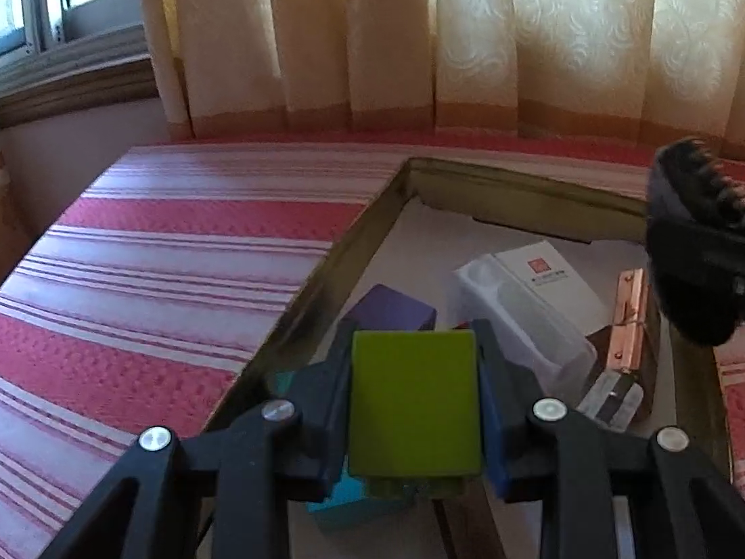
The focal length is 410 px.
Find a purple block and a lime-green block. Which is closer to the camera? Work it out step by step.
Purple block: pixel (382, 309), depth ~ 20.8 cm
Lime-green block: pixel (412, 383), depth ~ 9.4 cm
Compare the depths: 9.4 < 20.8
Closer: lime-green block
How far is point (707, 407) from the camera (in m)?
0.138
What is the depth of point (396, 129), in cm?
45.2
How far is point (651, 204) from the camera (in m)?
0.122
